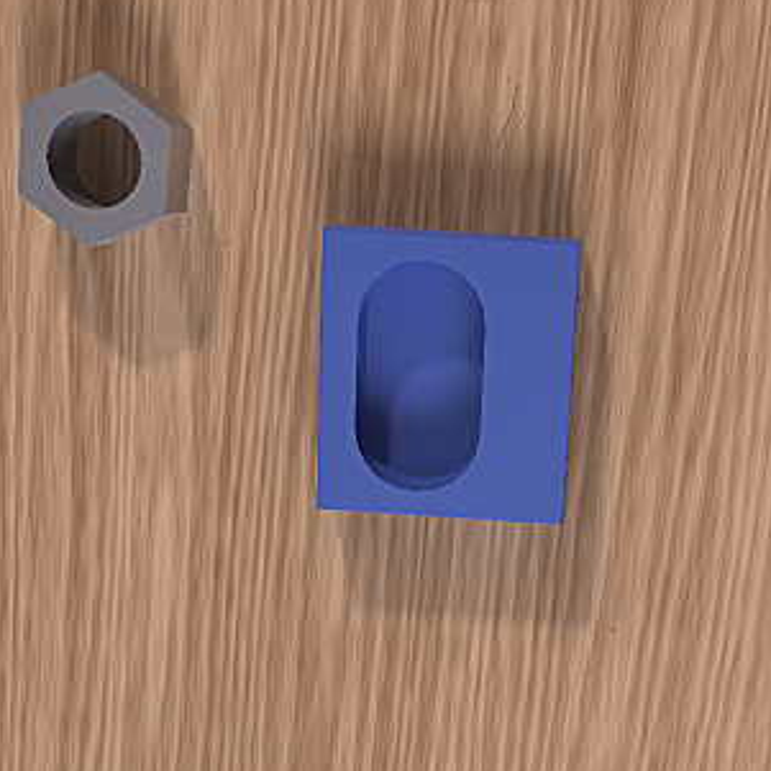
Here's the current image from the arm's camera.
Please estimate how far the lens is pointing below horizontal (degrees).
approximately 78 degrees
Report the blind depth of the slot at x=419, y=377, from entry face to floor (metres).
approximately 0.014 meters
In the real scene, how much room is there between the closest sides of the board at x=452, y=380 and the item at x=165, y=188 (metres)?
approximately 0.034 meters
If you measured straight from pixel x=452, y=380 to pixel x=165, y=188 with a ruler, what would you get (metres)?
approximately 0.075 meters
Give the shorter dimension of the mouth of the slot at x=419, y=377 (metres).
approximately 0.028 meters
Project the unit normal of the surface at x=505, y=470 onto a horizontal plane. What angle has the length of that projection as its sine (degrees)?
approximately 0 degrees
